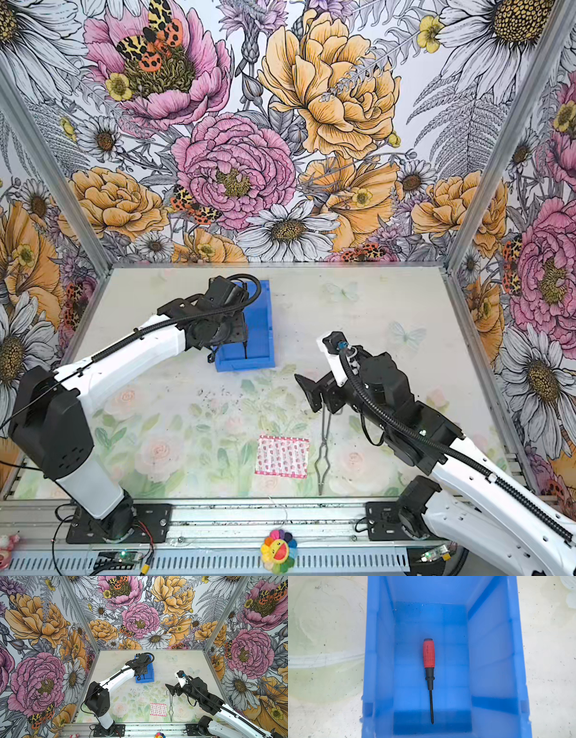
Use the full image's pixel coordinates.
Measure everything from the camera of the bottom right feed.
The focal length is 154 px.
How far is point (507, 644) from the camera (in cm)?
16.0
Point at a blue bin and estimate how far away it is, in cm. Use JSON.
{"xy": [497, 635], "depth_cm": 17.8}
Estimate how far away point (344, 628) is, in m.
0.247
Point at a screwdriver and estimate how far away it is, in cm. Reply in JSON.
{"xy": [428, 673], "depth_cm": 23.6}
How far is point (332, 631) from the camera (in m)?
0.244
